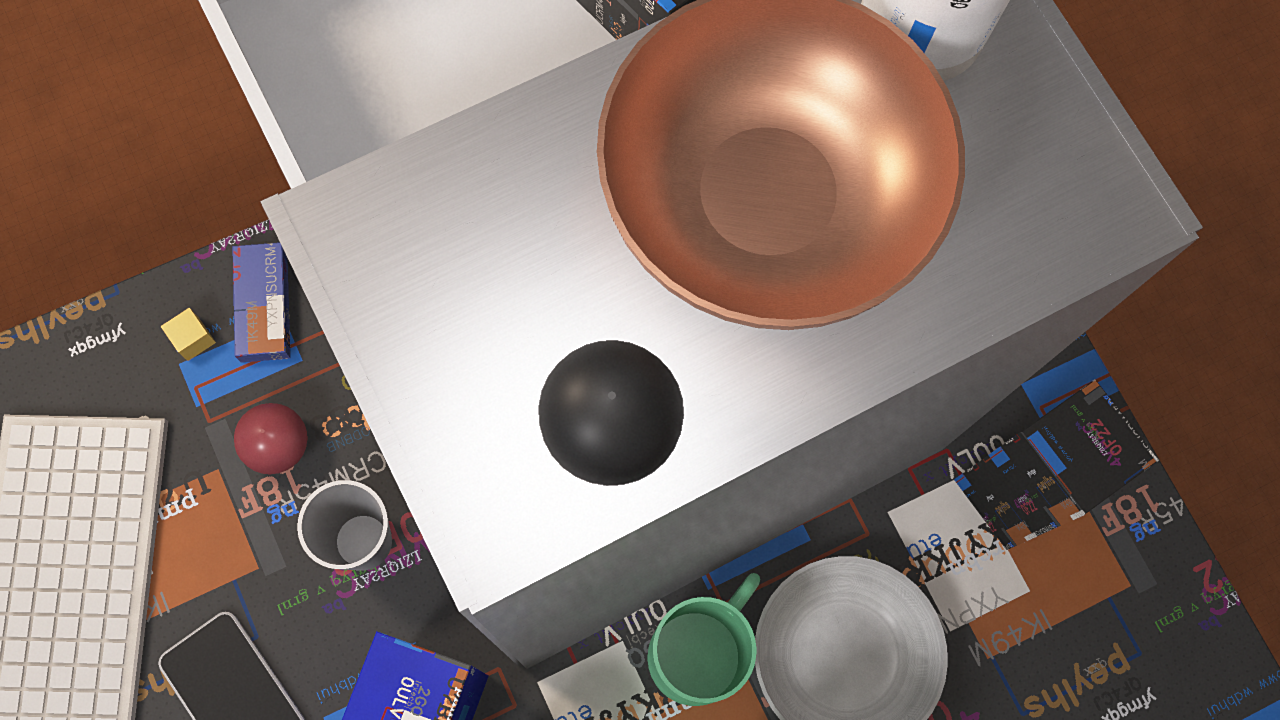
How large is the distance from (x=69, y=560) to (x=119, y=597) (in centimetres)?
5.1

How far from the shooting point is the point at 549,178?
663 millimetres

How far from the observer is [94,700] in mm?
1069

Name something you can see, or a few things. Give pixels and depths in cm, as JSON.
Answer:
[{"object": "ball", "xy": [611, 413], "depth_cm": 56.9}]

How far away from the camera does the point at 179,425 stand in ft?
3.75

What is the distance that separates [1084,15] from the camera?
2.06 meters

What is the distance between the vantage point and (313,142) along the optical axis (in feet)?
2.52

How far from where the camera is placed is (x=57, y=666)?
107.5 centimetres

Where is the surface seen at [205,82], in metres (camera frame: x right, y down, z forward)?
(-0.624, -0.398, 1.987)

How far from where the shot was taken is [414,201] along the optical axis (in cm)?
65.8

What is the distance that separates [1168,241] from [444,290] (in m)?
0.35

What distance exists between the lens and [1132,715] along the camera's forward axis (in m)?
1.10

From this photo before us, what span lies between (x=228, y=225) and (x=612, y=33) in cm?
127.3

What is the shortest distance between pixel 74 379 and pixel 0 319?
841 millimetres

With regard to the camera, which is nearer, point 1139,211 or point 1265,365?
point 1139,211

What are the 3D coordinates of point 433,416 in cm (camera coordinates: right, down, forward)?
(-9.4, 2.6, 63.1)

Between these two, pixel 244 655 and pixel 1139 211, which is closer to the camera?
pixel 1139 211
